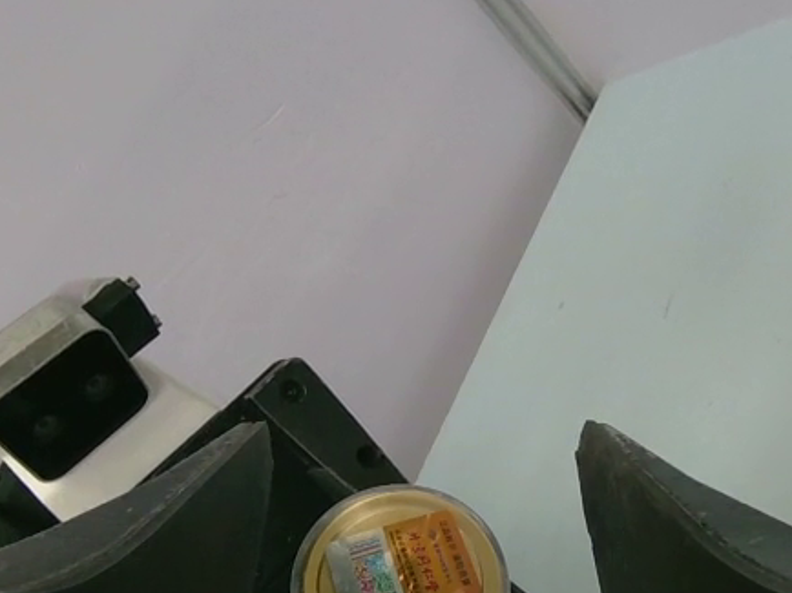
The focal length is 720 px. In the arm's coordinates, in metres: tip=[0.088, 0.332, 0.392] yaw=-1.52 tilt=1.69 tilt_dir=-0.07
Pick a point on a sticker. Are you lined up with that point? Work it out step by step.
Sticker: at (398, 573)
Spot straight below the gripper: below the picture
Gap right in the picture ≈ -0.006 m
Gap up in the picture ≈ -0.028 m, after correcting for the viewing angle (in raw pixels, the point is above the landing spot)
Picture right, in the arm's axes = (cos(yaw), sin(yaw)) = (cos(-1.52), sin(-1.52)) = (0.051, -0.999)
Picture up, in the arm's axes = (-sin(yaw), cos(yaw)) = (0.999, 0.051)
Move = gap right × picture right + gap up × picture up = -0.006 × (0.051, -0.999) + (-0.028) × (0.999, 0.051) = (-0.028, 0.005) m
Target = tip + move = (0.088, 0.332) + (-0.028, 0.005) = (0.060, 0.337) m
Length of the move = √((-0.028)² + 0.005²) = 0.028 m
Lined up (within 0.02 m)? 0.028 ≥ 0.02, so no
